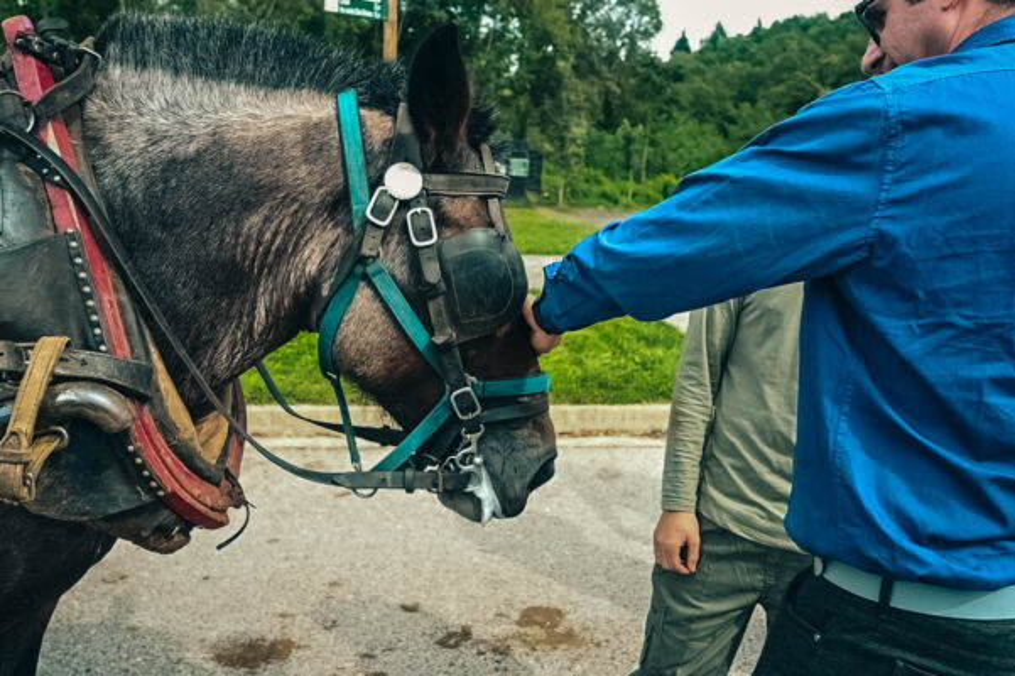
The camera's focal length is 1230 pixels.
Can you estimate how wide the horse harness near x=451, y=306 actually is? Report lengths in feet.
Just about 1.4 feet.
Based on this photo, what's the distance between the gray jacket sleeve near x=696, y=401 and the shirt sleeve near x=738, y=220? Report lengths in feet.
About 2.6 feet apart.
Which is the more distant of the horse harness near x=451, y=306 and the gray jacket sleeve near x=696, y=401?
The gray jacket sleeve sits farther back.
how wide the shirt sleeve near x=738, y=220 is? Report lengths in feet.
Probably around 0.6 feet.
